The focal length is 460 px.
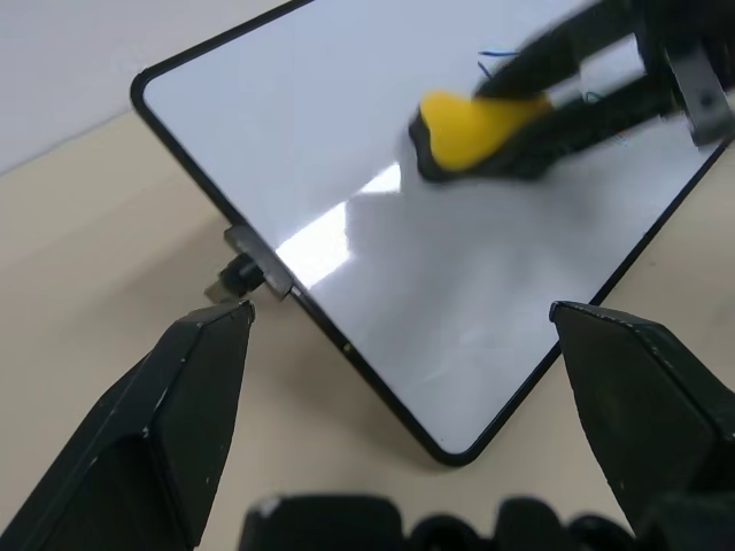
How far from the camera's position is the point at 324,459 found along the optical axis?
179mm

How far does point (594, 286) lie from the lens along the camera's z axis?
0.695 feet

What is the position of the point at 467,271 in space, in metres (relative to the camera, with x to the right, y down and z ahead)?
(0.043, -0.002, 0.195)

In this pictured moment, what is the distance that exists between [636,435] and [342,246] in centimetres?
12.5

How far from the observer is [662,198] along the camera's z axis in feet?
0.79

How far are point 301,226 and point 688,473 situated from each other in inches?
5.49

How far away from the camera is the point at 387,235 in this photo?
187 millimetres

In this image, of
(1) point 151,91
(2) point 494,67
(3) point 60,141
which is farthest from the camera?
(3) point 60,141

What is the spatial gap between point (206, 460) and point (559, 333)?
8.1 centimetres

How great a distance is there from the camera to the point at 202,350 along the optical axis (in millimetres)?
74

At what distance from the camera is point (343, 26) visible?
0.673 ft

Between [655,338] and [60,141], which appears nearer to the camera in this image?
[655,338]

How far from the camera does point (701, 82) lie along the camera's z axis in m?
0.15

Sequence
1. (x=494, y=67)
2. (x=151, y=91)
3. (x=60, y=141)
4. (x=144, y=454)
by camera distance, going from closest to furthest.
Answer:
(x=144, y=454), (x=151, y=91), (x=494, y=67), (x=60, y=141)

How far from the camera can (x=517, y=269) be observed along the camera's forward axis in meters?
0.20

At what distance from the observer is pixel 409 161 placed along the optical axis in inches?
7.85

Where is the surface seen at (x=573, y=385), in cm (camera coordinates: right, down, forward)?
(4.4, 2.3, 9.6)

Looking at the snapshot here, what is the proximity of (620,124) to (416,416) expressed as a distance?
13.3 cm

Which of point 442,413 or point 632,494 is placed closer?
point 632,494

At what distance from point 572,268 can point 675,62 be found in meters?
0.09

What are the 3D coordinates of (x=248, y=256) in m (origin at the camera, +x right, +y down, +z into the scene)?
(-0.041, -0.007, 0.155)

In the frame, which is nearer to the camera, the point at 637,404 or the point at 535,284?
the point at 637,404

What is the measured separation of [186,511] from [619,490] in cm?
7.2
